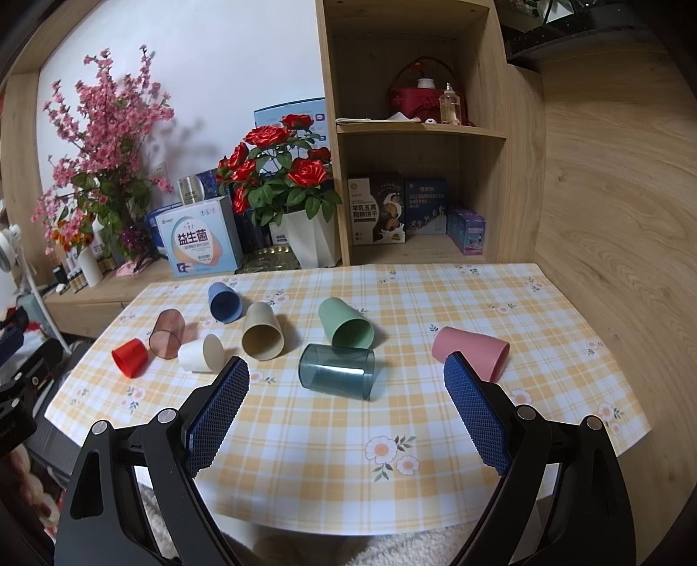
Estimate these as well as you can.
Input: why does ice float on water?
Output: Ice is less dense than liquid water, so it floats.
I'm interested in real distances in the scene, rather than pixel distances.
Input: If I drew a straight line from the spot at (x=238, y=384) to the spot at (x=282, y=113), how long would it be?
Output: 87.9 centimetres.
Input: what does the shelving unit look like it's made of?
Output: light wood or wood-look board
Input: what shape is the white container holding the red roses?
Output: It's a tapered pot that's wider at the top than at the bottom.
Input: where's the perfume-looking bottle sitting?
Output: It's on the upper wooden shelf, next to a red bag.
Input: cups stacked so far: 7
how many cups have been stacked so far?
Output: 7 cups have been stacked so far.
